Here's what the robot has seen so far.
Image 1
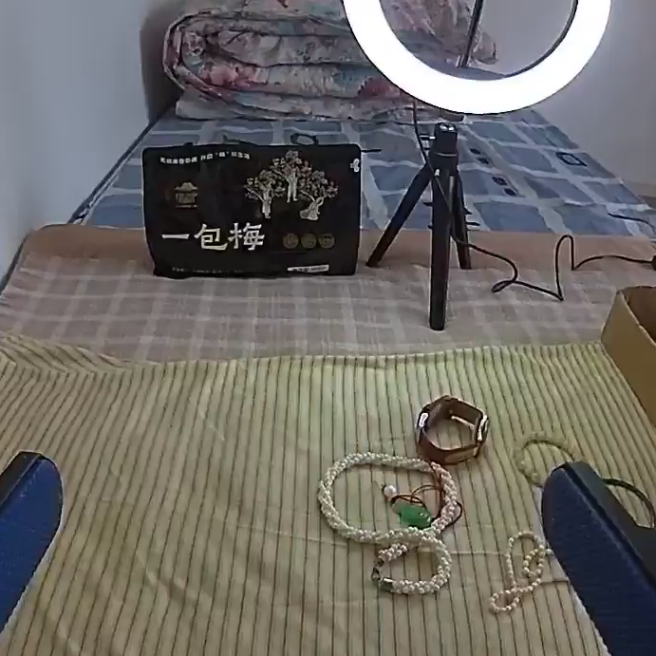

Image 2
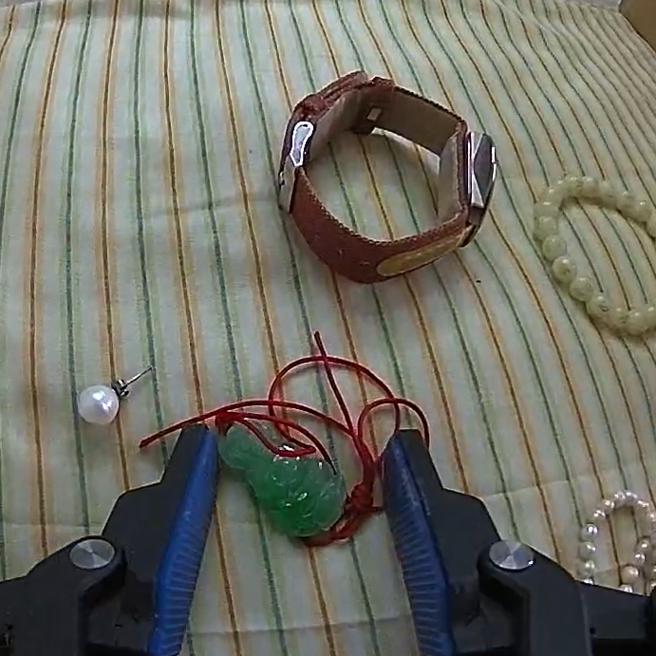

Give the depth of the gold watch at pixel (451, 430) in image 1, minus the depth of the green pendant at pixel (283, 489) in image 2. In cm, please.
33.6 cm
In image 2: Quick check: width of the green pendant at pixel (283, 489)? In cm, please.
1.5 cm
